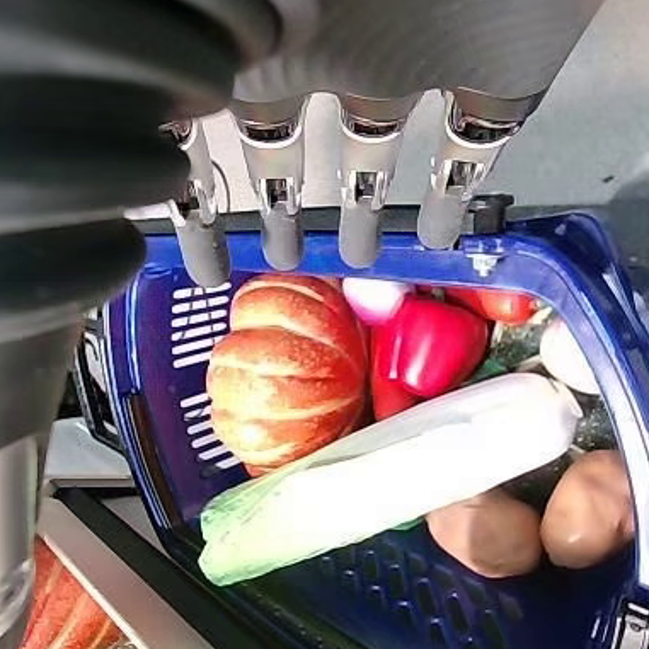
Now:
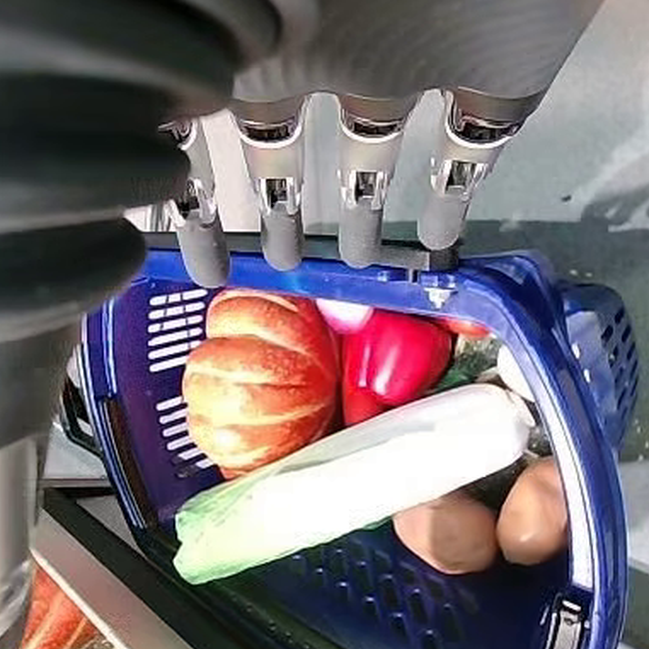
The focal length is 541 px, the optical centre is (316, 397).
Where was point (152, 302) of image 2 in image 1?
[175, 295]
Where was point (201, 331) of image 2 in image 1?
[225, 325]
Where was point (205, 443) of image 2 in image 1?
[230, 439]
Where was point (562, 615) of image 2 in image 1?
[628, 620]
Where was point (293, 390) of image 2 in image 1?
[320, 384]
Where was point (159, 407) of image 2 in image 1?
[183, 404]
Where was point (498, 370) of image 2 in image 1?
[541, 358]
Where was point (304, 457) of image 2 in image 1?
[332, 452]
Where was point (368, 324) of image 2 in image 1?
[398, 313]
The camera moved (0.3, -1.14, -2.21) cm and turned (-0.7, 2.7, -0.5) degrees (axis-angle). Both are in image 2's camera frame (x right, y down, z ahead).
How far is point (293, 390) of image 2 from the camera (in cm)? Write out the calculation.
In image 1: (320, 384)
Lens distortion: small
Without the rotation = (320, 384) rotated by (0.7, -2.7, 0.5) degrees = (295, 377)
Shift in y = 377 - 390 = -13 px
Pixels from centre = 377 - 397 = -20 px
Depth = (focal length * move down - pixels from centre * move ahead) / shift = (541 * (-1.14) - (-20) * (-2.21)) / (-13) = (-616.74 - 44.2) / (-13) = -660.94 / (-13) = 50.8 cm
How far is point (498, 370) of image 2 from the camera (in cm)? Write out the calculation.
In image 1: (541, 358)
Lens distortion: small
Without the rotation = (541, 358) rotated by (0.7, -2.7, 0.5) degrees = (512, 354)
Shift in y = 354 - 370 = -16 px
Pixels from centre = 354 - 397 = -43 px
Depth = (focal length * move down - pixels from centre * move ahead) / shift = (541 * (-1.14) - (-43) * (-2.21)) / (-16) = (-616.74 - 95.03) / (-16) = -711.77 / (-16) = 44.5 cm
